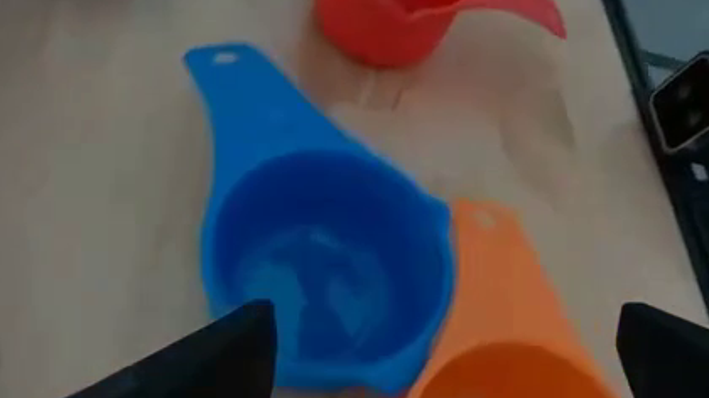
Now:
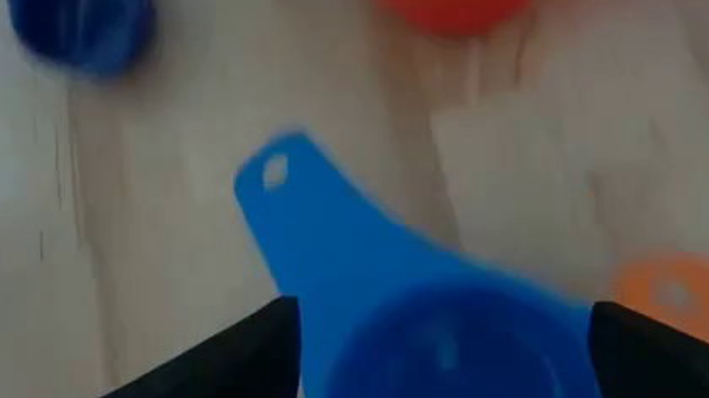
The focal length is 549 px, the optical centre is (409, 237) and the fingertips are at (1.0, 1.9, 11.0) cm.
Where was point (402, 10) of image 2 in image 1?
[327, 32]
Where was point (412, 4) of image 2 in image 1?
[346, 21]
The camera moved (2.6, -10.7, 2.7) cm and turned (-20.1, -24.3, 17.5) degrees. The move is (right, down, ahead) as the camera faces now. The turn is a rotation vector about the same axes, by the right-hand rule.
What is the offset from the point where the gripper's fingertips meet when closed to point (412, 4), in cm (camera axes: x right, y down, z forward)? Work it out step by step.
In image 1: (346, 21)
Lens distortion: small
Corrected for the turn = (346, 21) rotated by (20.1, 24.3, -17.5) degrees = (481, -256)
Disparity in y = -256 − 4 = -260 px
Pixels from centre = -256 − 237 = -493 px
Depth = (focal length × move down − pixels from centre × move ahead) ÷ disparity = (549 × (-10.7) − (-493) × 2.7) ÷ (-260) = (-5874.3 − (-1331.1)) ÷ (-260) = -4543.2 ÷ (-260) = 17.5 cm
Right of the camera = (x − centre x) × depth ÷ focal length = (412 − 409) × 17.5 ÷ 549 = 0.1 cm
Down from the camera = (y − centre y) × depth ÷ focal length = (4 − 237) × 17.5 ÷ 549 = -7.4 cm
Offset = (right, down, depth) − fingertips = (0.1, -7.4, 17.5) − (1.0, 1.9, 11.0) = (-0.9, -9.3, 6.5) cm
Between the fingers? no
